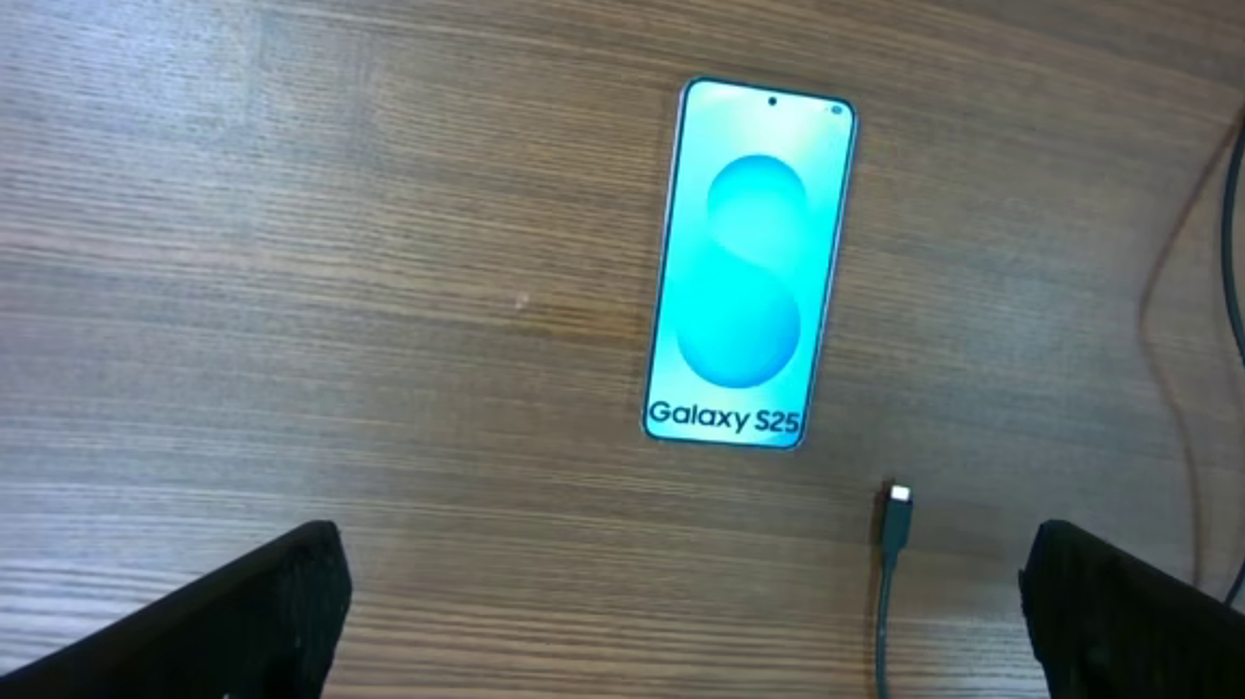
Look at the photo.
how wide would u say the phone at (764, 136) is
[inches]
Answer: Close to 2.8 in.
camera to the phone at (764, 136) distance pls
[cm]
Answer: It's about 27.3 cm away.
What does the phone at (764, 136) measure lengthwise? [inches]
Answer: That's around 5.7 in.
